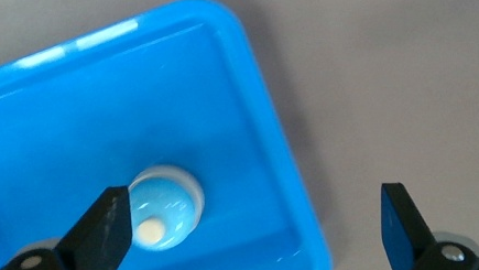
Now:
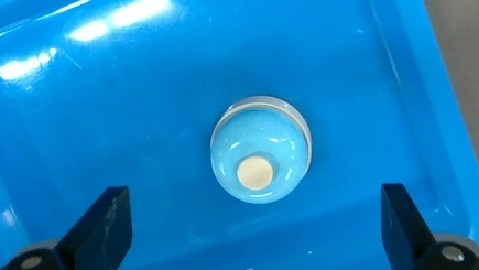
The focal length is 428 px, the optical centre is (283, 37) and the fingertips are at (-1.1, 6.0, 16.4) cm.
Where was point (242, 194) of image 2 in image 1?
[143, 245]
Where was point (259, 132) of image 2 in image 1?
[156, 199]
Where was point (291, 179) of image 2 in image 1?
[181, 232]
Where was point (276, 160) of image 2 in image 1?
[168, 220]
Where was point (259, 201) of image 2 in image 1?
[156, 250]
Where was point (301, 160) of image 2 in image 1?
[190, 217]
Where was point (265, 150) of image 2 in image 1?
[160, 212]
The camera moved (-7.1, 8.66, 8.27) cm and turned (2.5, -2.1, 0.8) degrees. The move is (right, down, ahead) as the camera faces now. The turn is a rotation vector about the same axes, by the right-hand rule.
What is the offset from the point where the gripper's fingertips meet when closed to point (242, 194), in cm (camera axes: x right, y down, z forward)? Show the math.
Match in image 1: (143, 245)
Lens distortion: small
With the camera's turn undone = (143, 245) rotated by (-2.5, 2.1, -0.8) degrees = (160, 268)
Shift in x = 160 - 242 = -82 px
Pixels from centre = 160 - 283 = -123 px
Depth = (focal length * move right - pixels from centre * move ahead) / shift = (428 * (-7.1) - (-123) * 8.27) / (-82) = (-3038.8 - (-1017.21)) / (-82) = -2021.59 / (-82) = 24.7 cm
Right of the camera = (x - centre x) * depth / focal length = (242 - 283) * 24.7 / 428 = -2.4 cm
Down from the camera = (y - centre y) * depth / focal length = (194 - 37) * 24.7 / 428 = 9.1 cm
Offset = (right, down, depth) - fingertips = (-2.4, 9.1, 24.7) - (-1.1, 6.0, 16.4) = (-1.3, 3.1, 8.3) cm
Would the fingertips close on that exact spot? no
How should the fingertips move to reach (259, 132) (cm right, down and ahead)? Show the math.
Match in image 1: (156, 199)
Lens distortion: small
With the camera's turn undone = (156, 199) rotated by (-2.5, 2.1, -0.8) degrees = (173, 221)
Shift in y = 221 - 132 = 89 px
Pixels from centre = 221 - 37 = 184 px
Depth = (focal length * move down - pixels from centre * move ahead) / shift = (428 * 8.66 - 184 * 8.27) / 89 = (3706.48 - 1521.68) / 89 = 2184.8 / 89 = 24.5 cm
Right of the camera = (x - centre x) * depth / focal length = (259 - 283) * 24.5 / 428 = -1.4 cm
Down from the camera = (y - centre y) * depth / focal length = (132 - 37) * 24.5 / 428 = 5.4 cm
Offset = (right, down, depth) - fingertips = (-1.4, 5.4, 24.5) - (-1.1, 6.0, 16.4) = (-0.3, -0.6, 8.1) cm
Would the fingertips close on that exact spot? no
